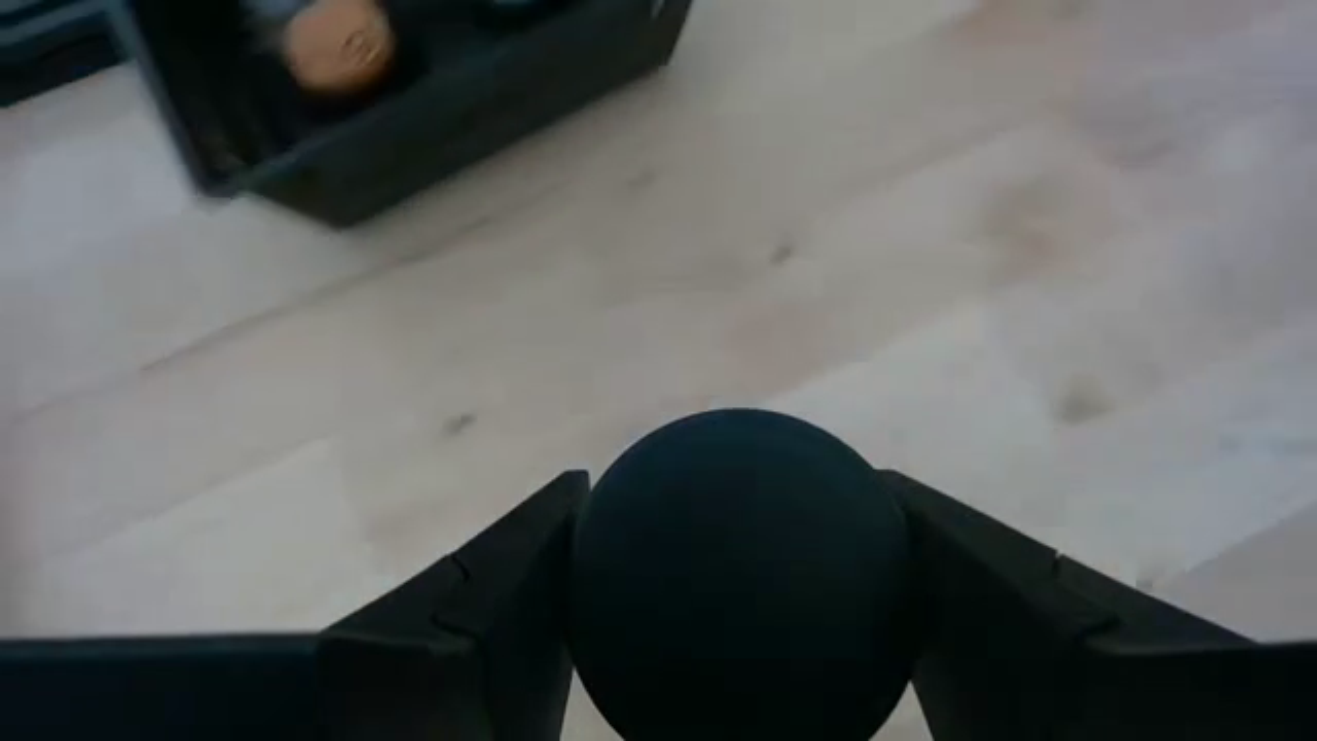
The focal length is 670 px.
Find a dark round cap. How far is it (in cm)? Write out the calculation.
Pixel: (743, 641)
Endpoints: (573, 575), (910, 575)
Span in pixels = 910 - 573 = 337 px
Physical span ~ 4.3 cm
Distance = focal length * physical span / span in pixels = 670 * 4.3 / 337 = 8.5 cm
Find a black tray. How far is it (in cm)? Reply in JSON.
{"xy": [486, 81], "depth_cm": 18.4}
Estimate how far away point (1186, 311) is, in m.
0.205
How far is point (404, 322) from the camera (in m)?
0.211
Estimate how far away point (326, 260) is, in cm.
21.7
